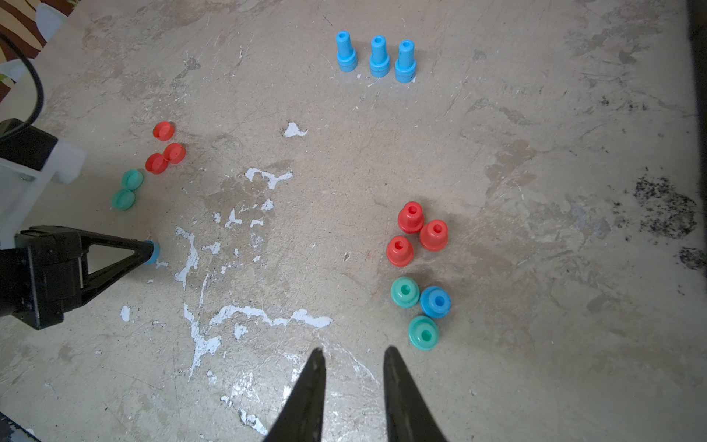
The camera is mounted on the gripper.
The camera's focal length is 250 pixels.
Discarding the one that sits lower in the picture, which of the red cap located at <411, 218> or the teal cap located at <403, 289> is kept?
the red cap
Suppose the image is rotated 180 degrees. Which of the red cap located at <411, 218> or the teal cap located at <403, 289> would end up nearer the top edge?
the teal cap
